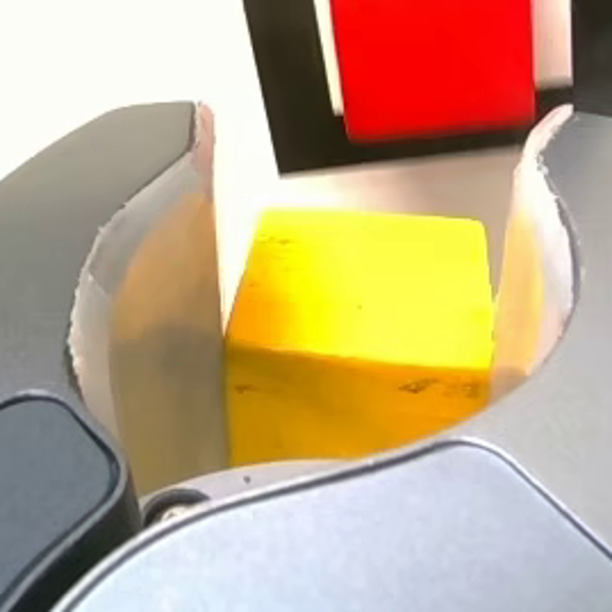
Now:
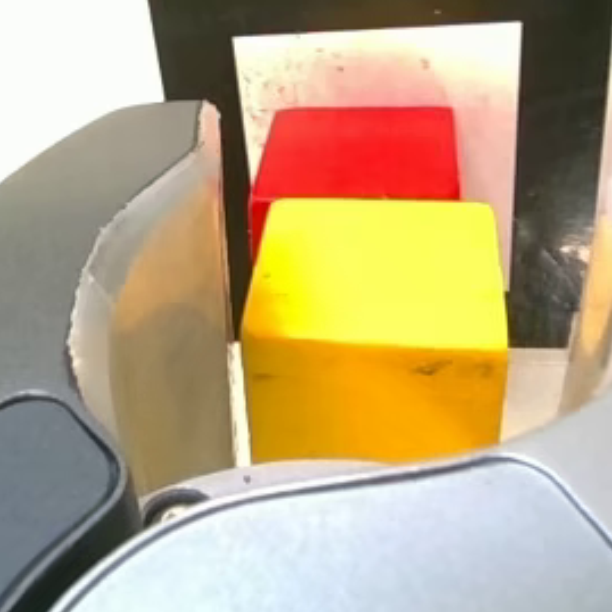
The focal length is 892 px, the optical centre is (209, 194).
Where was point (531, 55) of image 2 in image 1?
out of view
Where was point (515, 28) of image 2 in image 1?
out of view
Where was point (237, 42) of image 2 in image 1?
out of view
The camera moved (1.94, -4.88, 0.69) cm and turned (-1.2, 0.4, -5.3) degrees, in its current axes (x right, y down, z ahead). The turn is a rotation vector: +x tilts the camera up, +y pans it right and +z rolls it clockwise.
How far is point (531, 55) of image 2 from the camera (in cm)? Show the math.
Same point in image 1: out of view, so can't triangulate
Depth ≈ 18.7 cm
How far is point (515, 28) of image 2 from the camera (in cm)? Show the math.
Same point in image 1: out of view, so can't triangulate
Depth ≈ 18.5 cm
